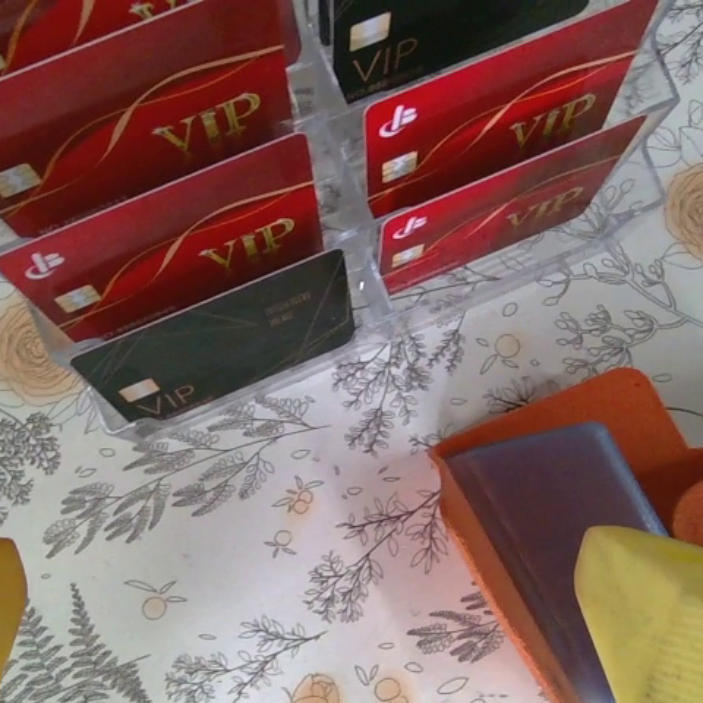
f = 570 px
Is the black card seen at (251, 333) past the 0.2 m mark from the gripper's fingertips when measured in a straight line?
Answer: Nope.
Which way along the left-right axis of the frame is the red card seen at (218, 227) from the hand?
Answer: Left.
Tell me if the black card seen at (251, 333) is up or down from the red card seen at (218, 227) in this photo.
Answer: Down.
